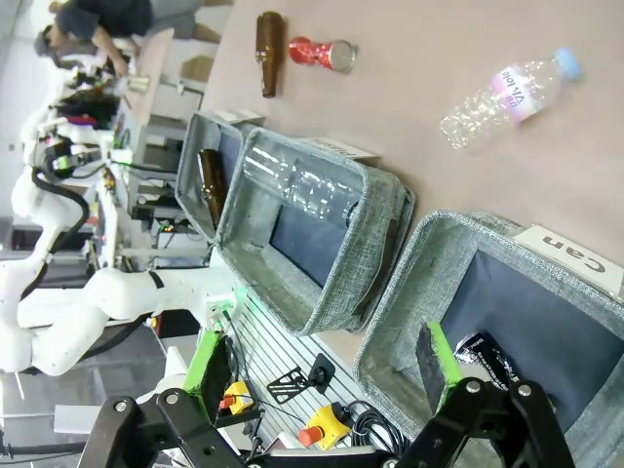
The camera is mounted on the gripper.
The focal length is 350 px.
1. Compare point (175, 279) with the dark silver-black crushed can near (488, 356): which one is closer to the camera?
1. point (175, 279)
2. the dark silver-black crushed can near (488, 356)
2.
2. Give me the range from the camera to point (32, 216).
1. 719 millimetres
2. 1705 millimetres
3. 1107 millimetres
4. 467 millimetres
1.
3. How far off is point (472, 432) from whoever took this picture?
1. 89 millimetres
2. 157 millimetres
1.
